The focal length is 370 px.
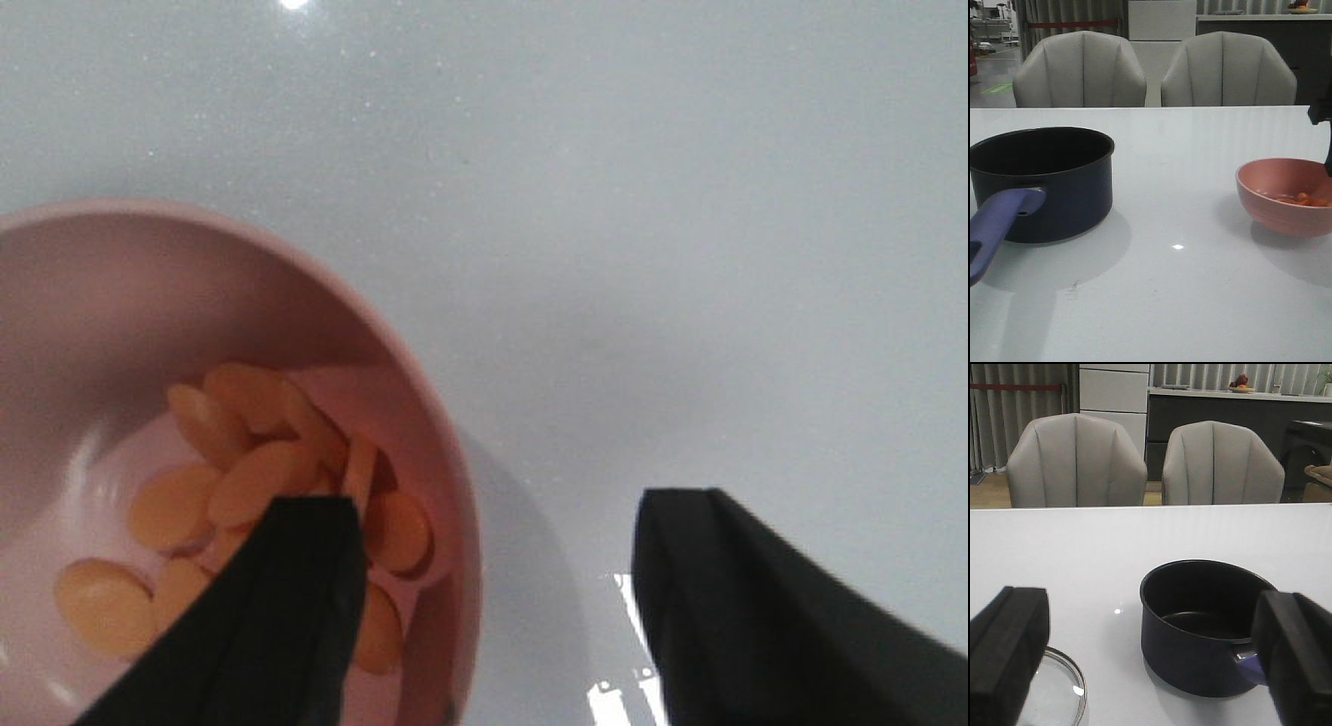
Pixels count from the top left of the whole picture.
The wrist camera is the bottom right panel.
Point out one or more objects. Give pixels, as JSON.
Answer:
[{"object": "glass lid", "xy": [1055, 689]}]

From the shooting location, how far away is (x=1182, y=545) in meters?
0.76

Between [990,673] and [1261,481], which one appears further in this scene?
[1261,481]

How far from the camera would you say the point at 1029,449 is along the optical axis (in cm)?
126.2

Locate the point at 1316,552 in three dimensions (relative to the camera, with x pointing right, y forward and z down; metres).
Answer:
(0.344, 0.777, 0.014)

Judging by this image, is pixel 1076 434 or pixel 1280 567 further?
pixel 1076 434

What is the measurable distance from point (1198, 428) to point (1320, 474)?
78.6cm

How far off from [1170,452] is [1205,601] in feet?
3.03

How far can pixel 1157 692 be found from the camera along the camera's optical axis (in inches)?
16.42

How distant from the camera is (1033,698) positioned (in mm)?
400

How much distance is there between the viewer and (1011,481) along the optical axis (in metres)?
1.23

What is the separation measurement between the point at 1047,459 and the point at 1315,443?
1.58 metres

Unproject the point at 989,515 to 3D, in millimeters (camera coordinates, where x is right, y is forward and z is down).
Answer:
(-367, 845, -67)

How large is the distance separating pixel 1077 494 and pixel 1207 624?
999 millimetres

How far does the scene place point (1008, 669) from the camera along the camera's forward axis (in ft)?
0.26

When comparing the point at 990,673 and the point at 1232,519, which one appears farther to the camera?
the point at 1232,519

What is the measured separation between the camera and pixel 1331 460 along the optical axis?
2007 mm

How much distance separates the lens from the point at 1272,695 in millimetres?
94
